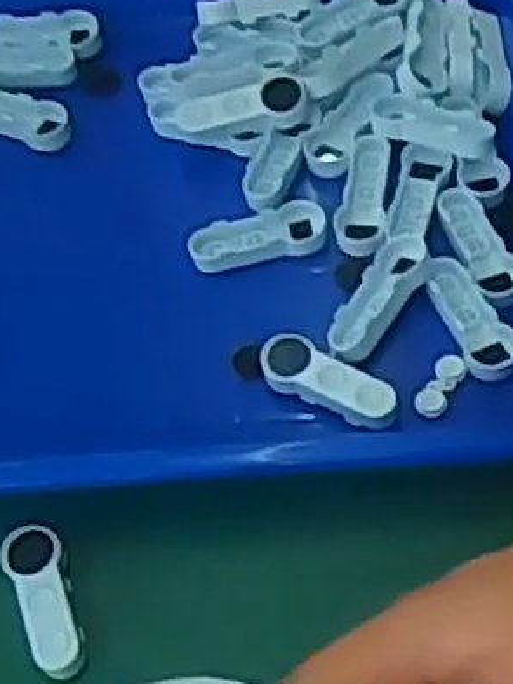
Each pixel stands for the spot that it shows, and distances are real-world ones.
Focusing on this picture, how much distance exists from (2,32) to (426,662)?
34.3 centimetres

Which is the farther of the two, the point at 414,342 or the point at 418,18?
the point at 418,18

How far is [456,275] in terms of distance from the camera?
0.414 metres

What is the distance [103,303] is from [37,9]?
0.135m

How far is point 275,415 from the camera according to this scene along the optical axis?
0.400 m

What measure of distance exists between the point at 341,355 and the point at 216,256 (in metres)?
0.063

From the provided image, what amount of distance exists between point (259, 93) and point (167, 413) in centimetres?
12.9

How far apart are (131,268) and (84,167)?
5.1 cm

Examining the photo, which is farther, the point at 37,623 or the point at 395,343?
the point at 395,343

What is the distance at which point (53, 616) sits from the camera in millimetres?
362

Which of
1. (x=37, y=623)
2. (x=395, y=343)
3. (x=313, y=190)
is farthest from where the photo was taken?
(x=313, y=190)

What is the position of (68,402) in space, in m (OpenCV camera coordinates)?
(-0.065, 0.022, 0.417)

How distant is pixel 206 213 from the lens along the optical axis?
1.438 ft

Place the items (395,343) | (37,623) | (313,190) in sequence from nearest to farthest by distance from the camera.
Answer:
(37,623)
(395,343)
(313,190)

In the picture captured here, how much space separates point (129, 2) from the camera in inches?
19.39

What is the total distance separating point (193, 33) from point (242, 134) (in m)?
0.056

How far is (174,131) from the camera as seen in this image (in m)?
0.461

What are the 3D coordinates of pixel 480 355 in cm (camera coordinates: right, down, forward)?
(7.8, 0.5, 40.0)

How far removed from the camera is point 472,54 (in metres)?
0.455

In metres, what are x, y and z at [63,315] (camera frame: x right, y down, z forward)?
(-0.069, -0.009, 0.435)

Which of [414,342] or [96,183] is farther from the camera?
[96,183]

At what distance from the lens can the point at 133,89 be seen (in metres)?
0.482

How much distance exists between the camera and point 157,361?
423 millimetres
